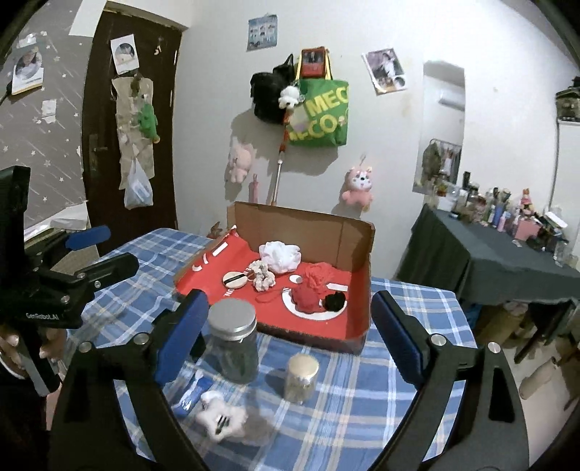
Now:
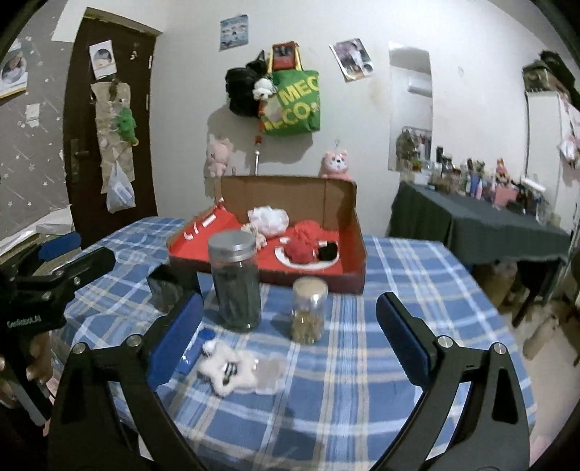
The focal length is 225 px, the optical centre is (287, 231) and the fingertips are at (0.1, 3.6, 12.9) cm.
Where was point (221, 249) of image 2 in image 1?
[222, 330]
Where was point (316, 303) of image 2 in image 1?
[308, 381]
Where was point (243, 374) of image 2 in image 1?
[234, 426]
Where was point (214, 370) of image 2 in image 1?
[209, 420]
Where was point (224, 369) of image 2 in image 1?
[217, 421]
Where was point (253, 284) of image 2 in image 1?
[250, 354]
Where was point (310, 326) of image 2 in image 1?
[300, 394]
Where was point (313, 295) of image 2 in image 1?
[305, 375]
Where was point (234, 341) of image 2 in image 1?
[230, 391]
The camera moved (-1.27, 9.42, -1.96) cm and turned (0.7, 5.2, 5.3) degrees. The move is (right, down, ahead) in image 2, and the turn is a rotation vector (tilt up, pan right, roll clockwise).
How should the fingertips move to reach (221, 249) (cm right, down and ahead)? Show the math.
Match in image 1: (222, 330)
Lens distortion: too large to triangulate
Depth: about 22.6 cm
Right of the camera: about -6.9 cm
Down from the camera: about 1.9 cm
Offset = (right, down, depth) - fingertips = (-6.9, 1.9, 22.6) - (0.1, 3.6, 12.9) = (-7.0, -1.7, 9.7) cm
Would the fingertips close on that exact spot? no
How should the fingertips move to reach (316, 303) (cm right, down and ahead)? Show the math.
Match in image 1: (308, 381)
Lens distortion: too large to triangulate
Depth: about 23.2 cm
Right of the camera: about 3.1 cm
Down from the camera: about 7.9 cm
Offset = (right, down, depth) - fingertips = (3.1, 7.9, 23.2) - (0.1, 3.6, 12.9) = (3.0, 4.3, 10.3) cm
Would the fingertips close on that exact spot? no
